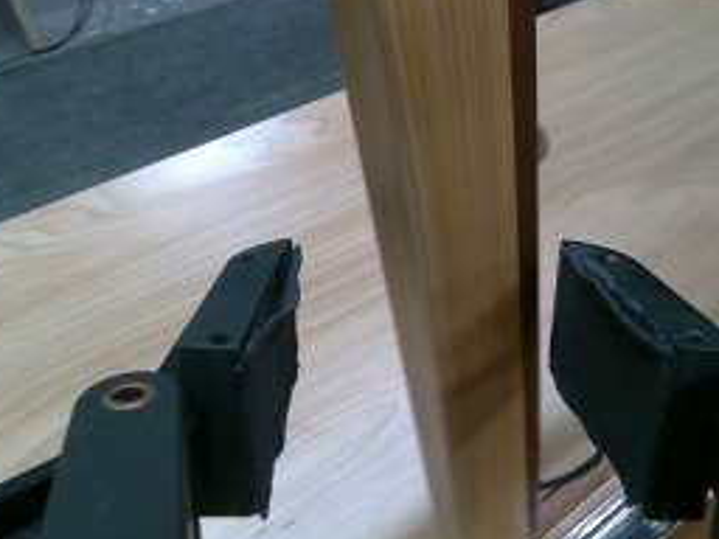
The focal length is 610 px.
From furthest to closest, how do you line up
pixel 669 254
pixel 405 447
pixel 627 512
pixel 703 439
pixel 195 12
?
pixel 195 12 > pixel 669 254 > pixel 405 447 > pixel 627 512 > pixel 703 439

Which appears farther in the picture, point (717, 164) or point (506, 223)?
point (717, 164)

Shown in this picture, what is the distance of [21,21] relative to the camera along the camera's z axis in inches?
52.95

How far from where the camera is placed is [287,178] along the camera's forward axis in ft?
1.11

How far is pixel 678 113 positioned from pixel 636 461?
1.178ft

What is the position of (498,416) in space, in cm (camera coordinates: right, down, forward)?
(2.3, 2.4, 10.0)

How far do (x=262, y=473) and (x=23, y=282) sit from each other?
262 mm

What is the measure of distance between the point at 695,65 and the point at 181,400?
0.44m

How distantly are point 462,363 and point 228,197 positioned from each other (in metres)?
0.24

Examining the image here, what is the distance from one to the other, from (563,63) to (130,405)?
0.40 meters

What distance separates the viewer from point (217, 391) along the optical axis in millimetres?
74

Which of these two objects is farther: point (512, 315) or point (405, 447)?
point (405, 447)

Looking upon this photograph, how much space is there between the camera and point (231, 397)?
7.4 cm

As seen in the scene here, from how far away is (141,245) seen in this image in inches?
12.17

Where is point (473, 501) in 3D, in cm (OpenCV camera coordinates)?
(2.3, 4.6, 12.2)

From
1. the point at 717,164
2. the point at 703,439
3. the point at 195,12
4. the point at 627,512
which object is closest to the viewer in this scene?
the point at 703,439

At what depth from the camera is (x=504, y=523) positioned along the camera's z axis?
13.9 cm

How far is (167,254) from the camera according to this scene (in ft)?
1.01

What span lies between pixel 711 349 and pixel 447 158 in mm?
43

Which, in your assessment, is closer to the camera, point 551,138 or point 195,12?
point 551,138

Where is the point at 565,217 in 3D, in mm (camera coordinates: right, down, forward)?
(112, -28, 326)

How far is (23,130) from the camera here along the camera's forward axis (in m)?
1.25

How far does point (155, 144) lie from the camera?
4.077 feet
